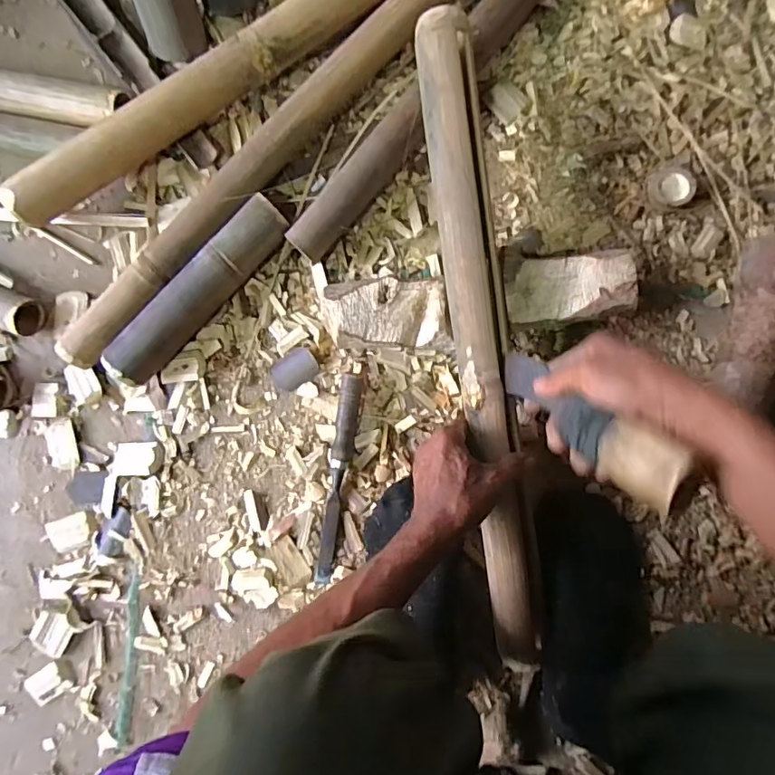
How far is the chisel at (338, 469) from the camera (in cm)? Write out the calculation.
Edge pixels: (355, 373), (322, 584)
Real span across the view ≈ 24.6 cm
Span in the image = √((355 − 322)² + (584 − 373)²) = 214 px
Focal length ≈ 500 px
Depth = focal length × real span / span in the image = 500 × 24.6 / 214 = 57.5 cm
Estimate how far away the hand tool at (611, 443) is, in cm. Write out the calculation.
Edge pixels: (504, 376), (684, 485)
Real span across the view ≈ 16.8 cm
Span in the image = √((684 − 504)² + (485 − 376)²) = 210 px
Depth = focal length × real span / span in the image = 500 × 16.8 / 210 = 40.0 cm
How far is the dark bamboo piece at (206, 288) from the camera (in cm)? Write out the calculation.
Edge pixels: (278, 209), (114, 378)
Real span across the view ≈ 27.8 cm
Span in the image = √((278 − 114)² + (378 − 209)²) = 235 px
Depth = focal length × real span / span in the image = 500 × 27.8 / 235 = 59.1 cm
